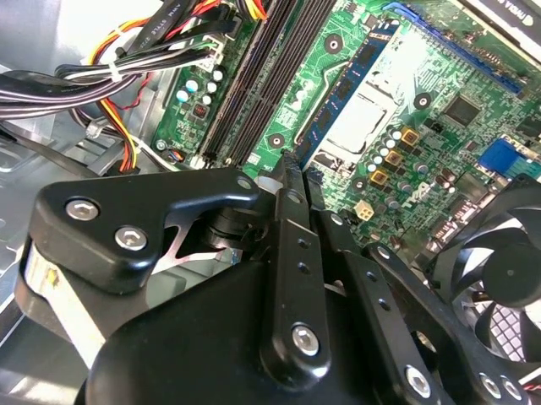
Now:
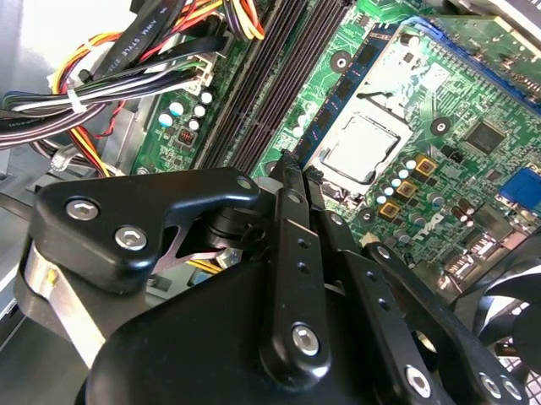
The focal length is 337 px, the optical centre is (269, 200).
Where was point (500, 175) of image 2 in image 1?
[478, 145]
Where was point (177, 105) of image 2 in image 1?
[193, 82]
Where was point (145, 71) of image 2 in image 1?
[169, 47]
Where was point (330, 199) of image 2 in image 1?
[327, 168]
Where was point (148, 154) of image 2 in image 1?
[166, 128]
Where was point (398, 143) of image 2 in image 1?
[385, 115]
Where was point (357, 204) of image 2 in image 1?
[350, 173]
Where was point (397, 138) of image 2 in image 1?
[384, 112]
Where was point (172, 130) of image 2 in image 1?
[187, 106]
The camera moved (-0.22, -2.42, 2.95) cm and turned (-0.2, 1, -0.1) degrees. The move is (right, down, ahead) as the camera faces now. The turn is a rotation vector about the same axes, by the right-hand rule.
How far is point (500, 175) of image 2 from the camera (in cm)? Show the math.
Same point in image 1: (478, 145)
Lens distortion: small
Without the rotation = (478, 145) rotated by (0.2, -1, 0.1) degrees = (470, 145)
Disparity in x = 470 − 500 = -30 px
Pixels from centre = 470 − 269 = 201 px
Depth = (focal length × move right − pixels from centre × move ahead) ÷ disparity = (337 × (-0.22) − 201 × 2.95) ÷ (-30) = (-74.14 − 592.95) ÷ (-30) = -667.09 ÷ (-30) = 22.2 cm
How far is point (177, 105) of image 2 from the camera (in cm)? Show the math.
Same point in image 1: (193, 82)
Lens distortion: small
Without the rotation = (193, 82) rotated by (0.2, -1, 0.1) degrees = (187, 80)
Disparity in y = 80 − 105 = -25 px
Pixels from centre = 80 − 200 = -120 px
Depth = (focal length × move down − pixels from centre × move ahead) ÷ disparity = (337 × (-2.42) − (-120) × 2.95) ÷ (-25) = (-815.54 − (-354)) ÷ (-25) = -461.54 ÷ (-25) = 18.5 cm
